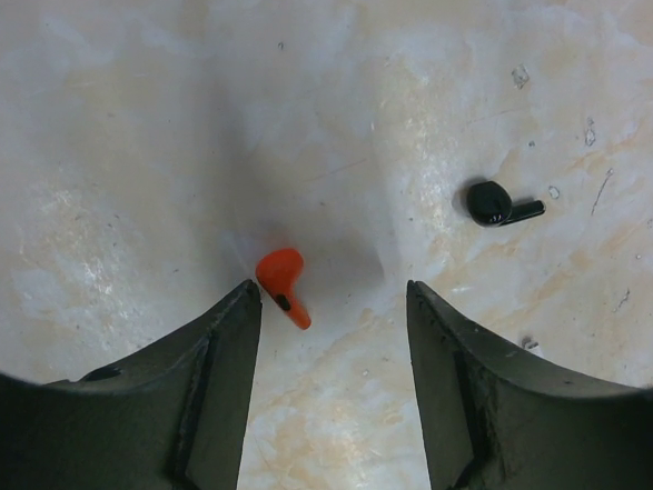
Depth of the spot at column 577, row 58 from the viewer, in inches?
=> Looks like 5.9in.
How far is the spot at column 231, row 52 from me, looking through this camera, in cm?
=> It's about 12.7cm away.
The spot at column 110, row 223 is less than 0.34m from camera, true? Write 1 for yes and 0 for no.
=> 1
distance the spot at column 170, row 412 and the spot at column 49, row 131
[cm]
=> Close to 9.7cm.
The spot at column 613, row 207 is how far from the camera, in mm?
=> Its depth is about 174mm.
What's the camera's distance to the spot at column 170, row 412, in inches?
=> It's roughly 2.8in from the lens.
